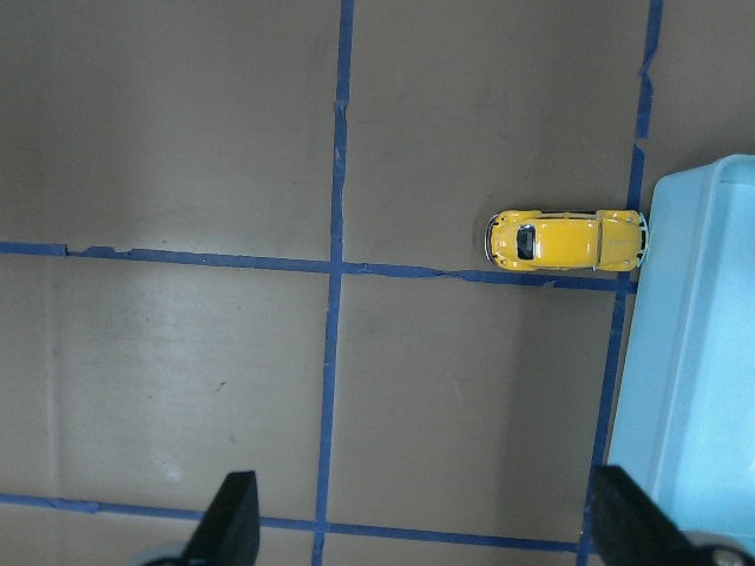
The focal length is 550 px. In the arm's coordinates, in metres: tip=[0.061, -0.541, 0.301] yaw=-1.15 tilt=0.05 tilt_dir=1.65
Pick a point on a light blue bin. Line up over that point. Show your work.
Light blue bin: at (682, 441)
Going straight down, the gripper lands at: (411, 316)
Offset right in the picture ≈ 0.231 m
Offset up in the picture ≈ -0.113 m
Picture right, in the arm's axes = (cos(yaw), sin(yaw)) = (cos(-1.15), sin(-1.15)) = (0.408, -0.913)
Picture up, in the arm's axes = (-sin(yaw), cos(yaw)) = (0.913, 0.408)
Move = offset right × picture right + offset up × picture up = 0.231 × (0.408, -0.913) + (-0.113) × (0.913, 0.408) = (-0.009, -0.257) m
Goal = tip + move = (0.061, -0.541) + (-0.009, -0.257) = (0.052, -0.798) m
Distance to move = √((-0.009)² + (-0.257)²) = 0.257 m
Lined up to begin with (within 0.02 m)? 0.257 ≥ 0.02, so no
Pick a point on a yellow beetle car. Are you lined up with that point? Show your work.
Yellow beetle car: at (525, 241)
Going straight down, the gripper lands at: (411, 316)
Offset right in the picture ≈ 0.088 m
Offset up in the picture ≈ 0.062 m
Picture right, in the arm's axes = (cos(yaw), sin(yaw)) = (cos(-1.15), sin(-1.15)) = (0.408, -0.913)
Picture up, in the arm's axes = (-sin(yaw), cos(yaw)) = (0.913, 0.408)
Move = offset right × picture right + offset up × picture up = 0.088 × (0.408, -0.913) + 0.062 × (0.913, 0.408) = (0.093, -0.055) m
Goal = tip + move = (0.061, -0.541) + (0.093, -0.055) = (0.154, -0.596) m
Distance to move = √(0.093² + (-0.055)²) = 0.108 m
Lined up (within 0.02 m)? 0.108 ≥ 0.02, so no
